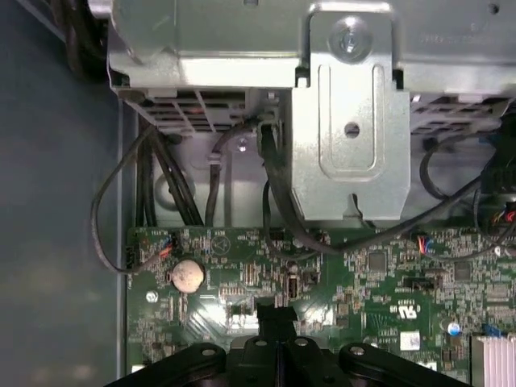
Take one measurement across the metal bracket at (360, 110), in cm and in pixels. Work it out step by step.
Real span ≈ 4.9 cm
Endpoints: (291, 110), (409, 110)
Span in the image = 409 − 291 = 118 px
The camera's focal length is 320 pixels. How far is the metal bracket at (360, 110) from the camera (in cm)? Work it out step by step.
Distance = focal length × real span / span in the image = 320 × 4.9 / 118 = 13.3 cm
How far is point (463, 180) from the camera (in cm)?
23.0
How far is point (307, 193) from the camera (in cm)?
12.8
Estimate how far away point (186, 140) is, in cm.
22.7
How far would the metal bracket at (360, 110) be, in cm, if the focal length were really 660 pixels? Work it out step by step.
Distance = focal length × real span / span in the image = 660 × 4.9 / 118 = 27.4 cm
